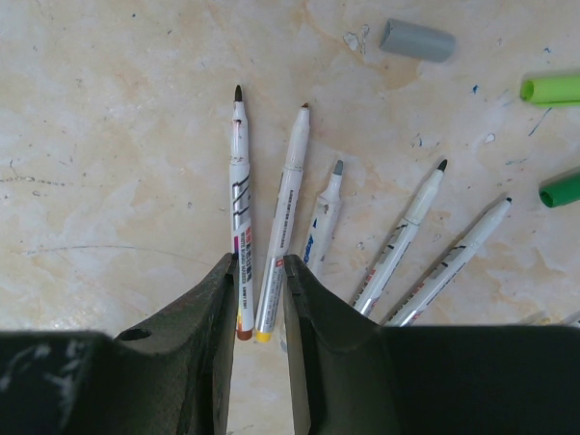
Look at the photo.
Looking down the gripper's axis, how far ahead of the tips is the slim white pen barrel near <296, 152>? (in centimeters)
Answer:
5.4 centimeters
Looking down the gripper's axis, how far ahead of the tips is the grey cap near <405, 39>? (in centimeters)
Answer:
7.8 centimeters
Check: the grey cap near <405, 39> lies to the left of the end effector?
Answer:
no
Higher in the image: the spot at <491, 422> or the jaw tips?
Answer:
the jaw tips
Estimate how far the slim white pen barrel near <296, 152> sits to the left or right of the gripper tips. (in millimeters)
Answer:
right: 15 millimeters
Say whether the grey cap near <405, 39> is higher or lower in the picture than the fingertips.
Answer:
higher
